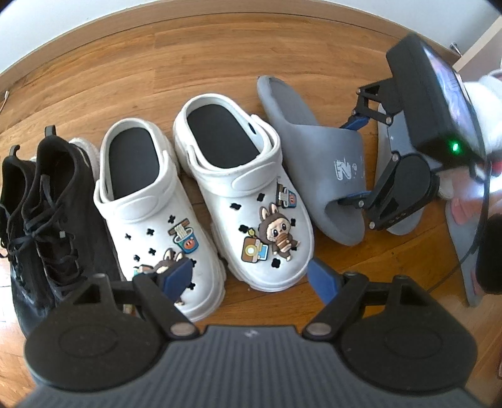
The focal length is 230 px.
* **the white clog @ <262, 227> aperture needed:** 8.2 cm
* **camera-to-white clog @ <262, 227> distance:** 21.0 cm
